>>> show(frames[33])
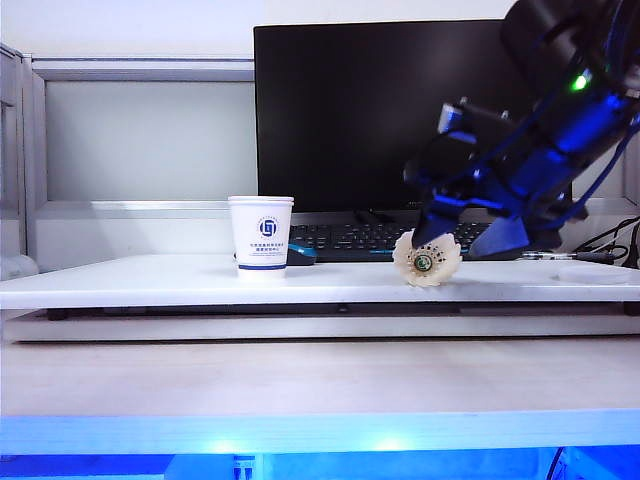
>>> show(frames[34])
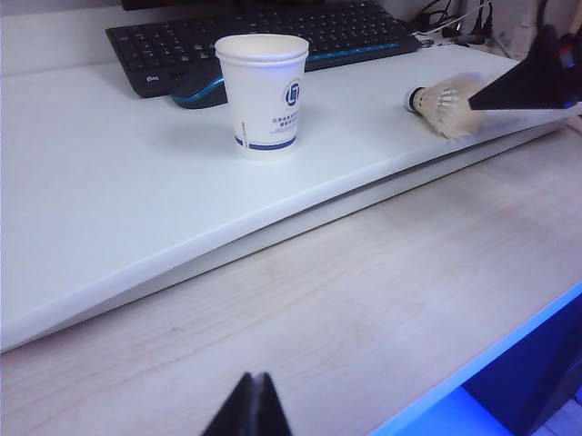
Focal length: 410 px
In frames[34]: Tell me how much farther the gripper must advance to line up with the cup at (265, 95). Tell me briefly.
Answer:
Approximately 25.8 cm.
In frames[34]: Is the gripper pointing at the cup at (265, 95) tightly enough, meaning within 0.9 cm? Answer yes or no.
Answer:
no
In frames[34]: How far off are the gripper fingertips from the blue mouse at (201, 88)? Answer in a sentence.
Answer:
I'd put it at 39.6 cm.
